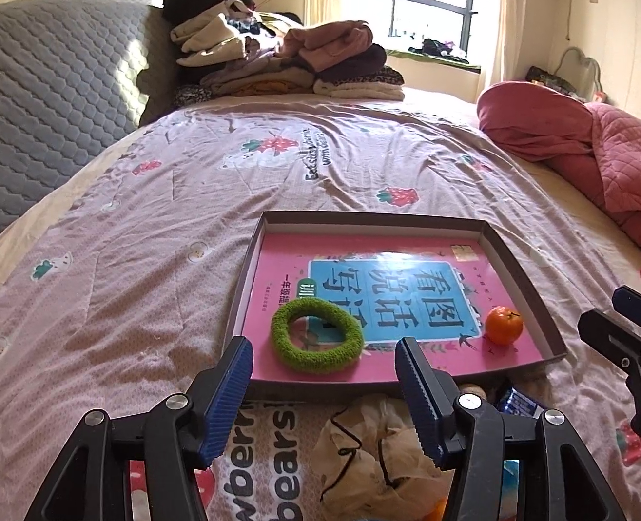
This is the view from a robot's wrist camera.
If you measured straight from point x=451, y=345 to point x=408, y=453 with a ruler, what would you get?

5.3 inches.

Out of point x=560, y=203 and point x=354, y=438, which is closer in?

Point x=354, y=438.

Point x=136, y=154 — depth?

22.3 inches.

